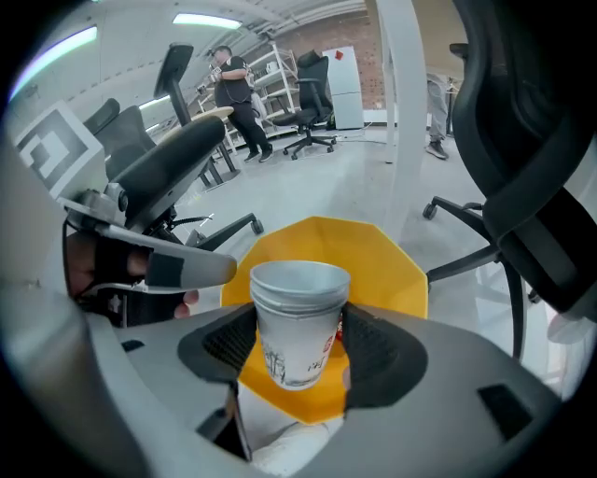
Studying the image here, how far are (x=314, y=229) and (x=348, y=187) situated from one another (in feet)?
2.250

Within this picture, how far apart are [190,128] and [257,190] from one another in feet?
2.920

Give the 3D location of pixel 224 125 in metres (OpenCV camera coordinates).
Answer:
(-0.157, -0.228, 0.234)

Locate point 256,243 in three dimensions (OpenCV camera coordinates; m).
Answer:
(-0.061, 0.014, 0.199)

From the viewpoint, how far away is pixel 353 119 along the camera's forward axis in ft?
6.916

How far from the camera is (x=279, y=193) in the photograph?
36.63 inches

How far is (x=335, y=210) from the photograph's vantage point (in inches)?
26.32

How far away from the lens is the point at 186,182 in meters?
0.229

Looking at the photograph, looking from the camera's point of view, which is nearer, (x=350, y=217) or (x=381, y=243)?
(x=381, y=243)

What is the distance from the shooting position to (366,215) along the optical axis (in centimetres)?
59.7

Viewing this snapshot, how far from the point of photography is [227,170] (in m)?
1.972

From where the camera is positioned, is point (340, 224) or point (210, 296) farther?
point (210, 296)

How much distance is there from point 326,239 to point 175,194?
0.305m

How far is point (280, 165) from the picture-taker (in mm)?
1380

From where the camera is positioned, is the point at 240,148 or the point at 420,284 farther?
the point at 240,148

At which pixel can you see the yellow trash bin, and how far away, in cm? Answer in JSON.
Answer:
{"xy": [382, 258], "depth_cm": 17.5}

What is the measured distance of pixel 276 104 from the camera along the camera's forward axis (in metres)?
2.645

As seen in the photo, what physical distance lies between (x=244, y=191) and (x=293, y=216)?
2.110ft
